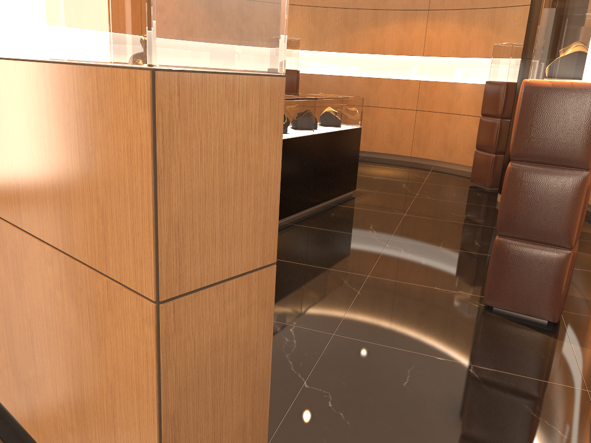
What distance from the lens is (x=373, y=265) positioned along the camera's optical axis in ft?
13.6

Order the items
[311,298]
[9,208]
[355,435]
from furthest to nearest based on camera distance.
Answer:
[311,298], [355,435], [9,208]

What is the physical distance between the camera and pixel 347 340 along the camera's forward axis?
2.94m

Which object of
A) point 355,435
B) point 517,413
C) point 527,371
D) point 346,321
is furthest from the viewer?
point 346,321

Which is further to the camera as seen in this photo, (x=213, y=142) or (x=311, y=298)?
(x=311, y=298)

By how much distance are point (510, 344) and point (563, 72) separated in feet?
5.26

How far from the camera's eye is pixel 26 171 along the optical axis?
151 cm

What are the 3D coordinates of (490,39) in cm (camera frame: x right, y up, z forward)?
(308, 287, 806)

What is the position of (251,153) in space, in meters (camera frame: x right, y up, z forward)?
(-0.11, 0.17, 1.29)

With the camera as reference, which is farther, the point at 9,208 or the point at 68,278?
the point at 9,208

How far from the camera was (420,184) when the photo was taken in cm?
741

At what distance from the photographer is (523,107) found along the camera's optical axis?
3.05 meters

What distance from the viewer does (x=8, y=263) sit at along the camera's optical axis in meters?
1.74

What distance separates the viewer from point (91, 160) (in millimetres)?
1246

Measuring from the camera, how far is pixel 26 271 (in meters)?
1.65

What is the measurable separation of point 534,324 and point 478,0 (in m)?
6.54

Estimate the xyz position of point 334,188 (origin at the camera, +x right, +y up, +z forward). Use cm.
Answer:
(46, 38, 601)

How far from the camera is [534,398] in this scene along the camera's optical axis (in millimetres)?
2498

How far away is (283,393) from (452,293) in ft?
5.74

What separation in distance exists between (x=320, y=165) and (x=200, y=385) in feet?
14.4

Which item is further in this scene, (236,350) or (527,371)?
(527,371)

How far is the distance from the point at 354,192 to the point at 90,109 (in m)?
5.62

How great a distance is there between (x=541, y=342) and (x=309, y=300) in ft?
4.71
